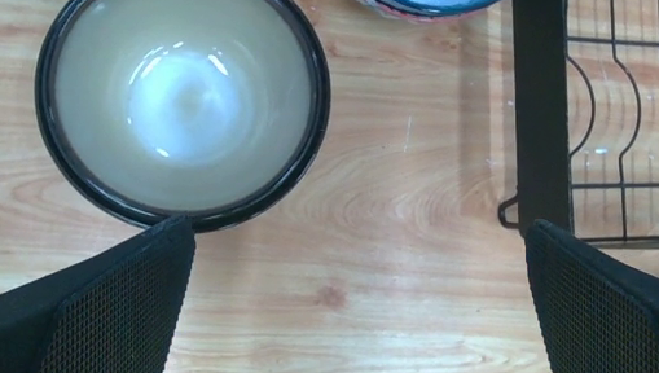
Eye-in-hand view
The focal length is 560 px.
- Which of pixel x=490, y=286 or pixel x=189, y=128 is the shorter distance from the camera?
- Pixel x=189, y=128.
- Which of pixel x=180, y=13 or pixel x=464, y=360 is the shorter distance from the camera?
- Pixel x=180, y=13.
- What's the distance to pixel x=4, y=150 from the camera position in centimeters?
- About 29.1 cm.
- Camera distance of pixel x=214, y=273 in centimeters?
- About 30.8 cm.
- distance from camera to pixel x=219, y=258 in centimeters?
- About 30.9 cm.
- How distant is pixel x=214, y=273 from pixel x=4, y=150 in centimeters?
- About 12.4 cm.
